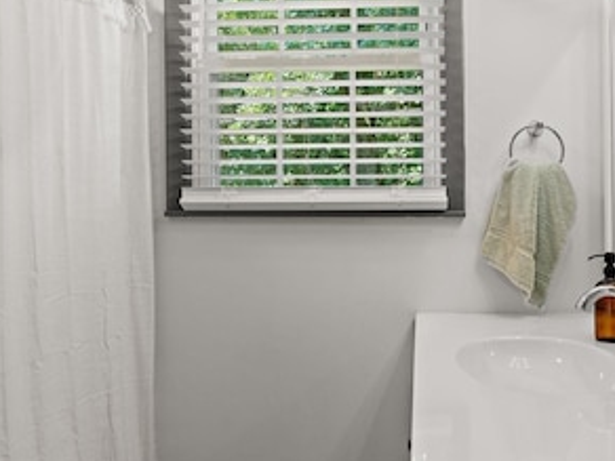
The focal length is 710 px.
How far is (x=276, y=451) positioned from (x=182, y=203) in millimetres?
810

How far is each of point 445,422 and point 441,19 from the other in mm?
1399

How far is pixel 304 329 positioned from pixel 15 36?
112 cm

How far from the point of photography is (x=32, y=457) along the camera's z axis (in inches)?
60.5

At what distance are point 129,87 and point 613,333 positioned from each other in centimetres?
145

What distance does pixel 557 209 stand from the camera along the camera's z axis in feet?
6.36

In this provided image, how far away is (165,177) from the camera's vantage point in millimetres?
2225

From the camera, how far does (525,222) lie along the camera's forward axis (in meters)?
1.92

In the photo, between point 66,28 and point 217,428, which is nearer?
point 66,28

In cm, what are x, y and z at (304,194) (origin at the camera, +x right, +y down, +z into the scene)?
(0, -11, 213)

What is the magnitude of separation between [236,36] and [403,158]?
0.62 meters

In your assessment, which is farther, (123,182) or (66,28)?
(123,182)

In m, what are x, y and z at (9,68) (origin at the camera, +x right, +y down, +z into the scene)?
(-0.58, -0.32, 1.46)

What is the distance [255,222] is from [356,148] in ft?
1.24

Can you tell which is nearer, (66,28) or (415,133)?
(66,28)

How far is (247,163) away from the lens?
2.16 m

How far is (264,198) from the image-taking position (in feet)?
7.05

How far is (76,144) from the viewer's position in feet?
5.66

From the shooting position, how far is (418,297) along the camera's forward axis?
209 cm

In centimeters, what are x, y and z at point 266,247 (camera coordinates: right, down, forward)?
(-12, 5, 216)

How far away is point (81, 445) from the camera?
1.75 metres
